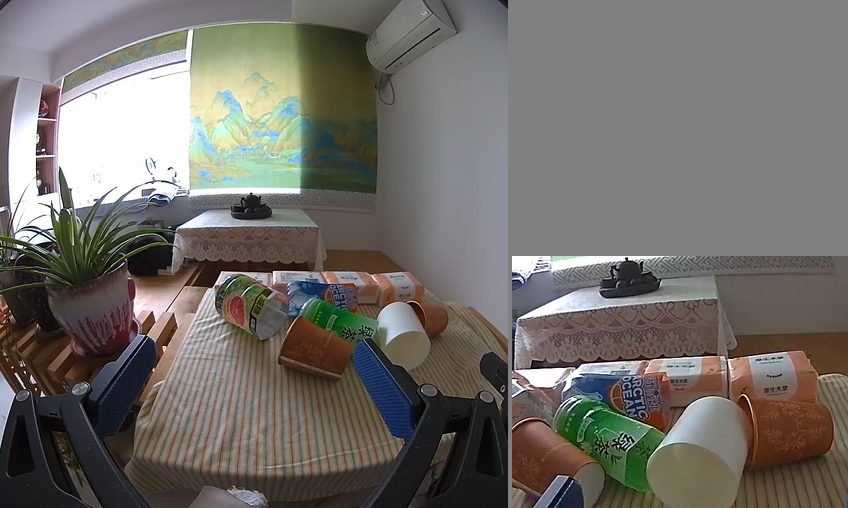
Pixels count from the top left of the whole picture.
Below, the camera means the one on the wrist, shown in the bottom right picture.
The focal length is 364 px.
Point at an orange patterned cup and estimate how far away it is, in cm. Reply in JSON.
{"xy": [786, 435], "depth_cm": 32.1}
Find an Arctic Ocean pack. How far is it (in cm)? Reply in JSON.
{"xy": [630, 397], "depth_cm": 40.4}
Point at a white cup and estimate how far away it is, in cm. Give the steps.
Position in the image: (698, 464)
Edge pixels: (669, 431), (740, 482)
Apparent size = √((740 - 669)² + (482 - 431)²) = 87 px
Real size ≈ 6.8 cm
Distance from the camera = focal length · real size / apparent size = 364 · 6.8 / 87 = 28.5 cm
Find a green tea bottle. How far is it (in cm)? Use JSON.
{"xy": [607, 444], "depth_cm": 30.9}
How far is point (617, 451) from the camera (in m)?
0.30
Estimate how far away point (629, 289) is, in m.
1.30
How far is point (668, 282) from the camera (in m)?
1.56
